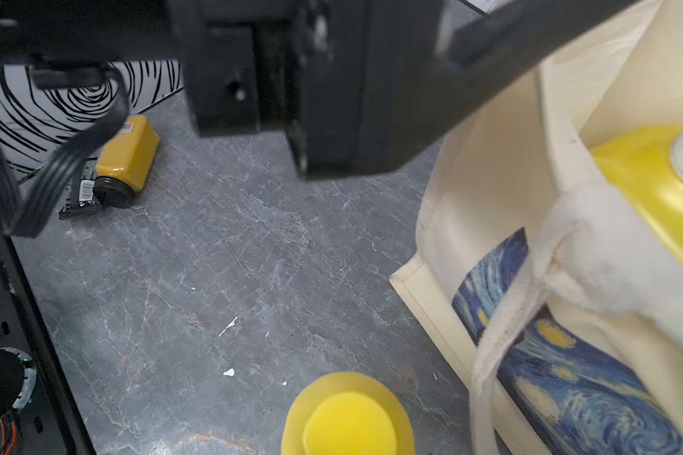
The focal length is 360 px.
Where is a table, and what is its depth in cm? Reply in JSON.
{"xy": [202, 296], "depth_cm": 38.9}
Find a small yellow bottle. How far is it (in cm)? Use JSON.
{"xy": [349, 446], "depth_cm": 10.5}
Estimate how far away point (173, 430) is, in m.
0.337
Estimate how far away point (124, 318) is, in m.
0.385
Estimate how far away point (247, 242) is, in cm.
41.3
